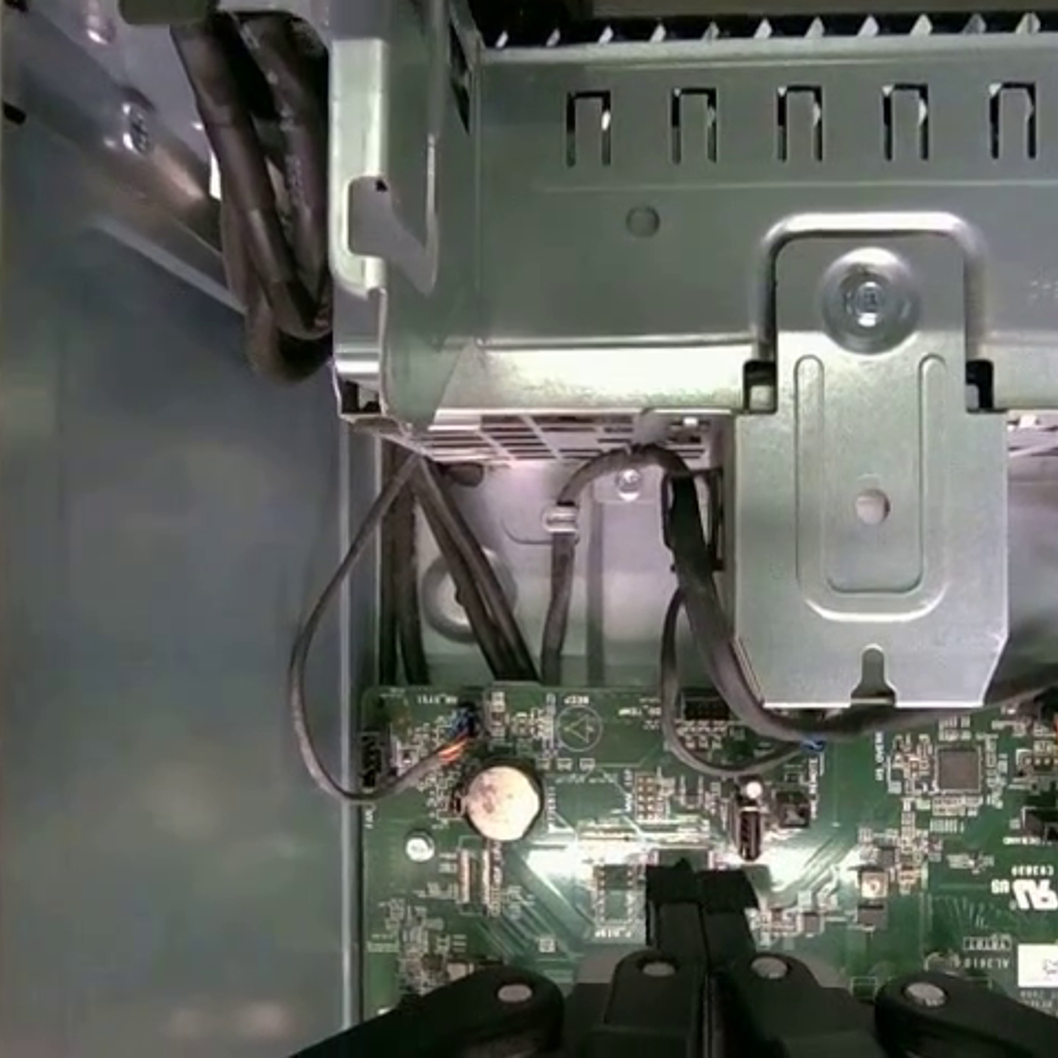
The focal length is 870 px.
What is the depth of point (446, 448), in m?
0.215
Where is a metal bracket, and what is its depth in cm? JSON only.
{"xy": [867, 486], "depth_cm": 15.4}
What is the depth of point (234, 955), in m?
0.172
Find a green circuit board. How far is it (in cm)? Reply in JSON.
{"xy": [955, 849], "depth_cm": 23.3}
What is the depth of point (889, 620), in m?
0.153
